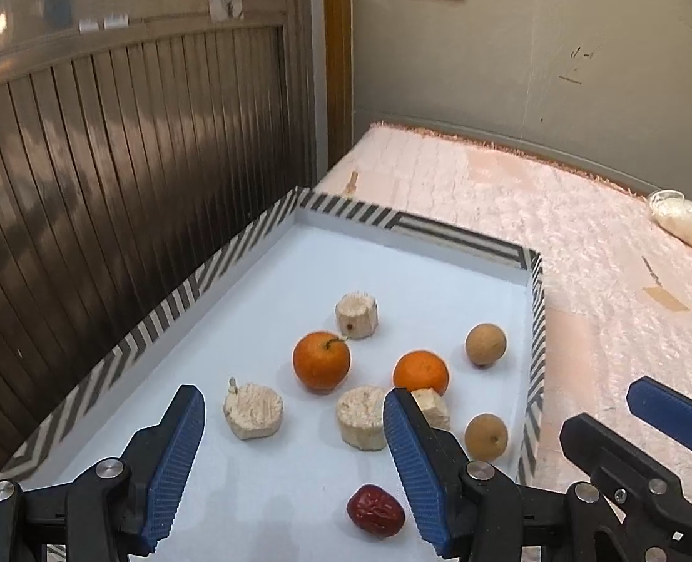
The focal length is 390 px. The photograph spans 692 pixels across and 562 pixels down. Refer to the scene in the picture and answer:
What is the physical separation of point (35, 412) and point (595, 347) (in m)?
0.479

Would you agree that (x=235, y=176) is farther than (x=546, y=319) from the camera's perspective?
Yes

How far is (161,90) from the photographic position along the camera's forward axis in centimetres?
33.5

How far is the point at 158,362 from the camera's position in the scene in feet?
0.716

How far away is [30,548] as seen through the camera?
0.147 feet

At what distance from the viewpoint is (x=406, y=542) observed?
149 mm

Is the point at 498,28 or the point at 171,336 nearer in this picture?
the point at 171,336

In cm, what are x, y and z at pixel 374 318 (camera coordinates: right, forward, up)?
(1.9, 25.2, -2.5)

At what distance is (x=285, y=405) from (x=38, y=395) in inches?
9.50

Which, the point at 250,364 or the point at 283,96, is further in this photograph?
the point at 283,96

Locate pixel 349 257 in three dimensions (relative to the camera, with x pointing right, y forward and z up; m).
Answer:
(0.003, 0.322, 0.020)

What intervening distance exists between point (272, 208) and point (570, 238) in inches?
12.93

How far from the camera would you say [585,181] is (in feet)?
1.796

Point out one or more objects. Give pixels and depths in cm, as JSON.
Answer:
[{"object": "slatted metal gate", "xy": [47, 177], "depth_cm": 23.2}]

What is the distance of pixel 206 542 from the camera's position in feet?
0.458

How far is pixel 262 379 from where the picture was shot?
22.0cm

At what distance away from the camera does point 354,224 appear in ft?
1.113

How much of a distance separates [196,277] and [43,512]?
19.7cm
